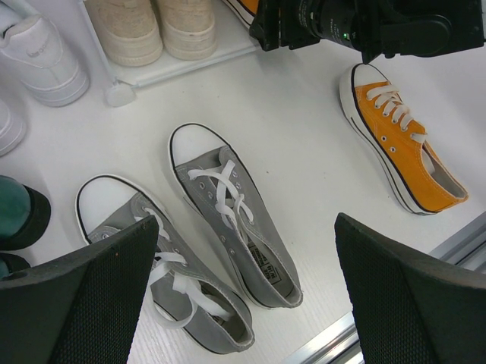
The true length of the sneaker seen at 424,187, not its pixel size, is 237 millimetres.
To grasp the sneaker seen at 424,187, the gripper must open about 71 millimetres.
